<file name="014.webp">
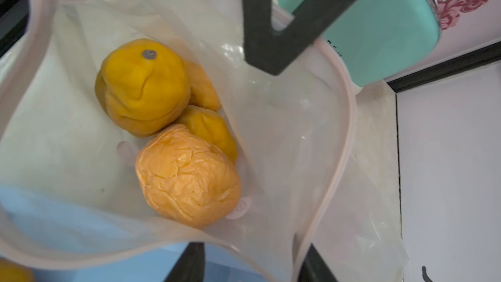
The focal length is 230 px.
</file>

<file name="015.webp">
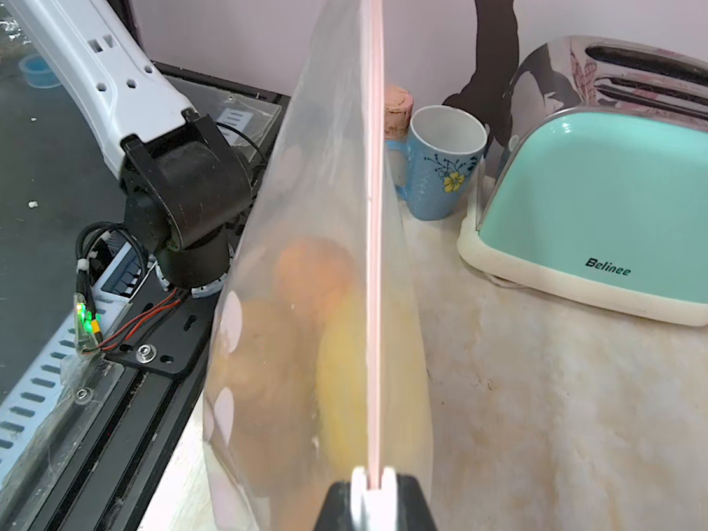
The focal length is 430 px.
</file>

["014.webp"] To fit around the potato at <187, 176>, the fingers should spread 3.1 inches.
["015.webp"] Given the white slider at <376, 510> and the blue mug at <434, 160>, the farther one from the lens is the blue mug.
